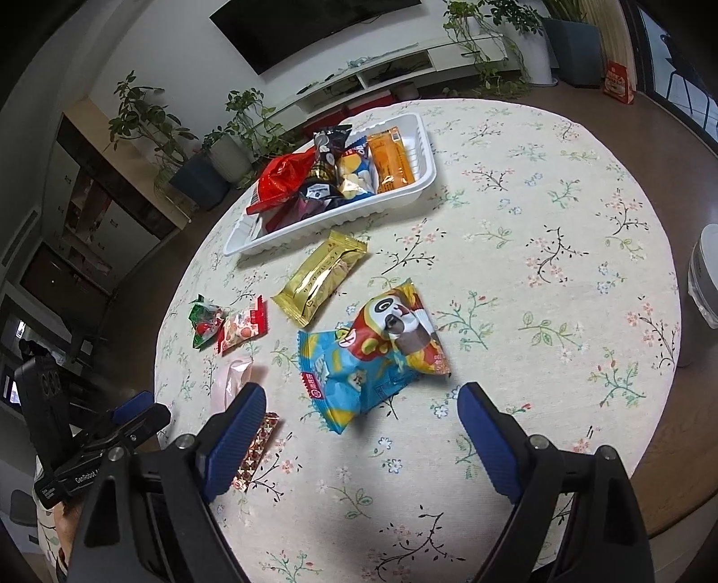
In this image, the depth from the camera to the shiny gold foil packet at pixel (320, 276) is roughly 8.5 inches.
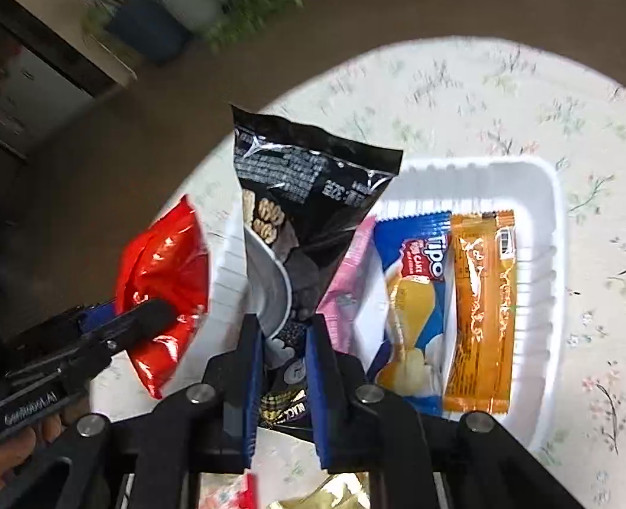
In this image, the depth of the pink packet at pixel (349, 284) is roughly 9.3 inches.
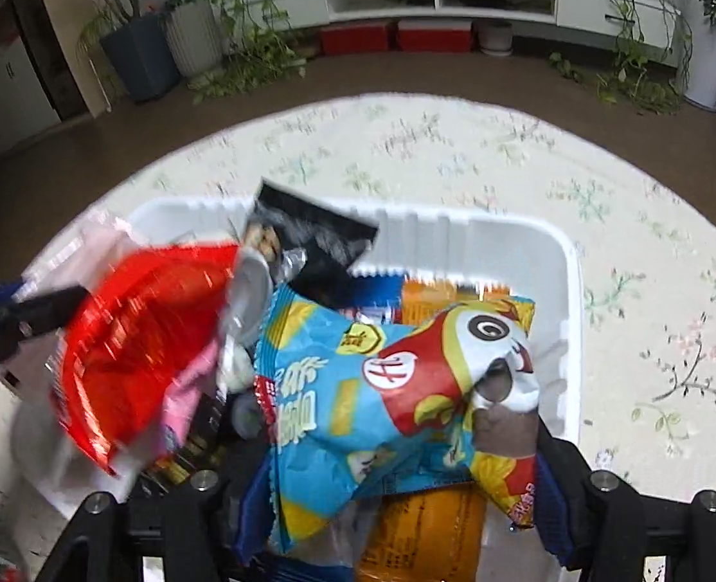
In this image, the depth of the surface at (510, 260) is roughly 6.6 inches.
